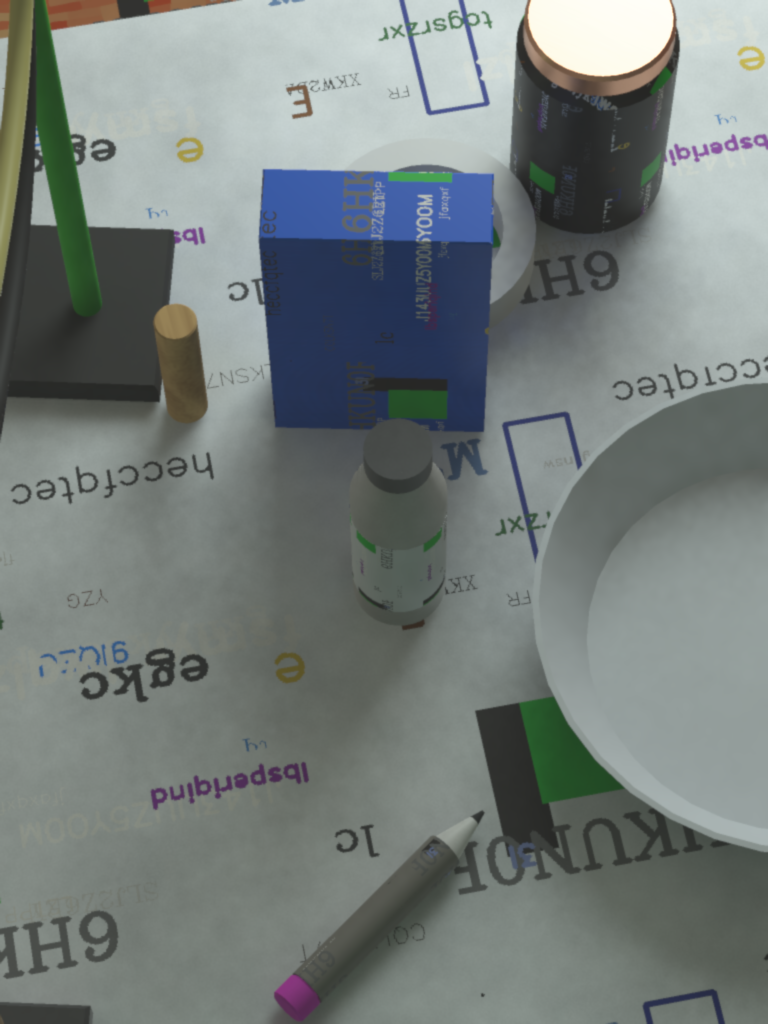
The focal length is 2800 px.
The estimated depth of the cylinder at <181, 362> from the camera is 1.31 m.
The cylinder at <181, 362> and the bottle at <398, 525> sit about 0.15 m from each other.
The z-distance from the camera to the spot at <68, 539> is 1.33 m.
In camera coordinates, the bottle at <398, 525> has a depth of 1.22 m.
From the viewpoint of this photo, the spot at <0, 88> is 1.45 m away.
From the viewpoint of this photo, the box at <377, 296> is 1.25 m away.
